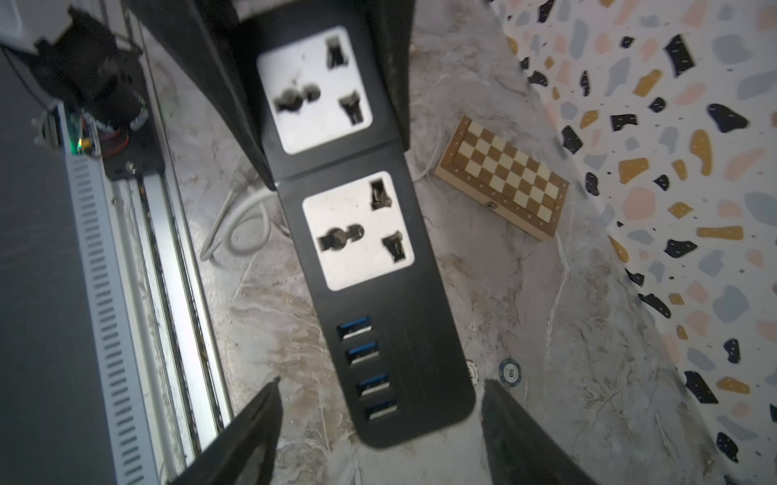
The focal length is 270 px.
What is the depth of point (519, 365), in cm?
44.9
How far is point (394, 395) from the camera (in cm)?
9.4
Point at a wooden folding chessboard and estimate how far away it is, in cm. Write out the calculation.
Pixel: (502, 179)
Edges: (449, 143), (561, 214)
Span in the image = √((561 − 449)² + (214 − 143)²) = 133 px
Actual span ≈ 24.1 cm
Depth = focal length × actual span ÷ span in the image = 270 × 24.1 ÷ 133 = 48.9 cm
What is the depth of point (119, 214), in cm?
38.7
